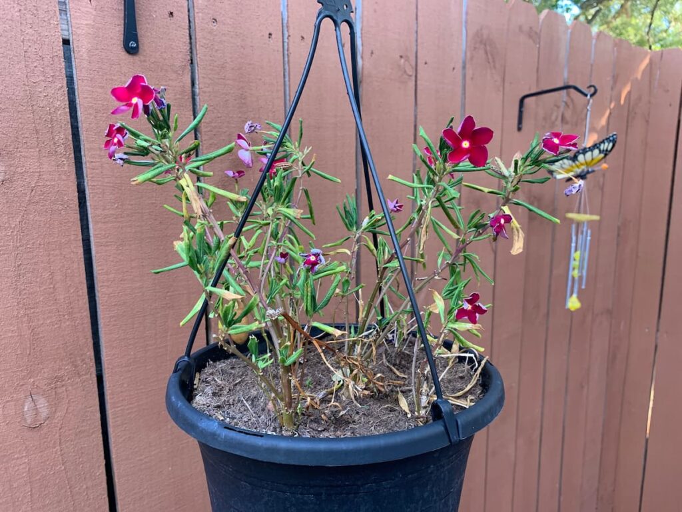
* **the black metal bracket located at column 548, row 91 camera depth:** 1.042 m
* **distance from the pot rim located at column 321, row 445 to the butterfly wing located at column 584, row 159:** 0.691 m
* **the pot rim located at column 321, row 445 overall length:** 0.246 m
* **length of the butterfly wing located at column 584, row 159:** 0.111 m
